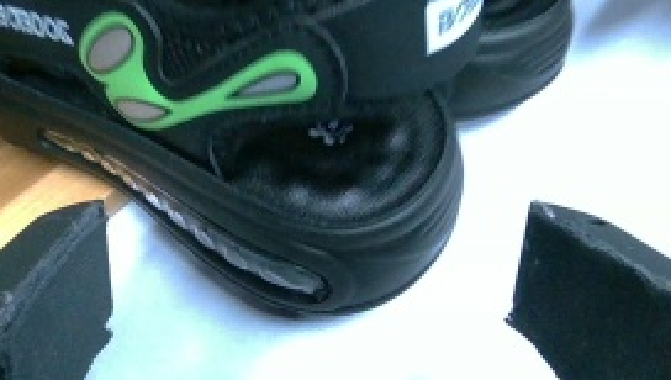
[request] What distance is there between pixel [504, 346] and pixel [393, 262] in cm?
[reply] 4.3 cm
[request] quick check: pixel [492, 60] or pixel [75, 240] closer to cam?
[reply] pixel [75, 240]
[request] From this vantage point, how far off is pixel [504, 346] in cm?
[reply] 14.5 cm
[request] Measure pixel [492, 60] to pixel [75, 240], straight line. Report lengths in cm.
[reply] 12.5 cm
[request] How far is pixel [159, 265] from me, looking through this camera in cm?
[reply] 14.6 cm
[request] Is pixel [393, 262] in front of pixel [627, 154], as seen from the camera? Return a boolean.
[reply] true
